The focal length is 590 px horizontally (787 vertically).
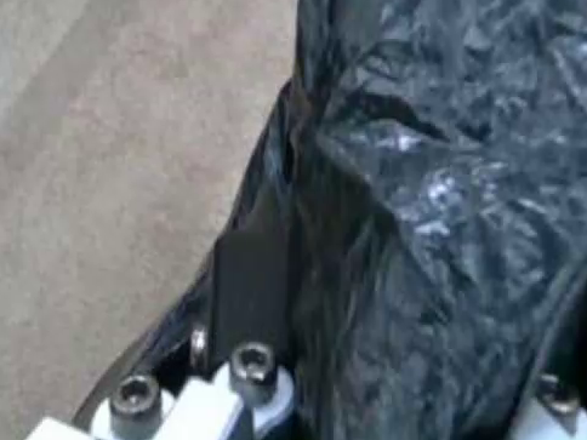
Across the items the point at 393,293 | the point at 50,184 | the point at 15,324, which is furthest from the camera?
the point at 50,184

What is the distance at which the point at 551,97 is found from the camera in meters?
0.092

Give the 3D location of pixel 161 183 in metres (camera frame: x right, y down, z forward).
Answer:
(-0.114, -0.024, 0.504)

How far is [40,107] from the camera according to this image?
0.522 m

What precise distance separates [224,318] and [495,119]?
0.055 m

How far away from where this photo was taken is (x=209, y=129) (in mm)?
539

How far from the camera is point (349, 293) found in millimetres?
90

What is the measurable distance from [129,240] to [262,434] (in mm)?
400

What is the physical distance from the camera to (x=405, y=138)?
9.3 cm

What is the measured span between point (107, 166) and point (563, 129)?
1.513 ft

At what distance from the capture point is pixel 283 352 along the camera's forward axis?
107 millimetres

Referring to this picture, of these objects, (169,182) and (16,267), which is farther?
(169,182)

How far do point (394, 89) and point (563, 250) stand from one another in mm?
31

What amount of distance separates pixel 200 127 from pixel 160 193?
66 mm

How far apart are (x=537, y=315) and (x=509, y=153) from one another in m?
0.018

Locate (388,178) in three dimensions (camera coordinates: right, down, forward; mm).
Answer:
(14, -5, 89)

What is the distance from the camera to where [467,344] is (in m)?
0.080

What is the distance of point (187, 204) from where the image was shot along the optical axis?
0.499 metres

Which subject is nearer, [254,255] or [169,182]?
[254,255]

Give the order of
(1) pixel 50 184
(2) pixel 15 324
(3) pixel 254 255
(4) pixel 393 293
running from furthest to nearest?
(1) pixel 50 184 > (2) pixel 15 324 > (3) pixel 254 255 > (4) pixel 393 293

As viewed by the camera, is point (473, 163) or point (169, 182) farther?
point (169, 182)

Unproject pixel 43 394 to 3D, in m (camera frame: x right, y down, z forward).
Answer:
(-0.180, 0.094, 0.410)

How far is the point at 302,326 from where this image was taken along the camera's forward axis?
0.103 m
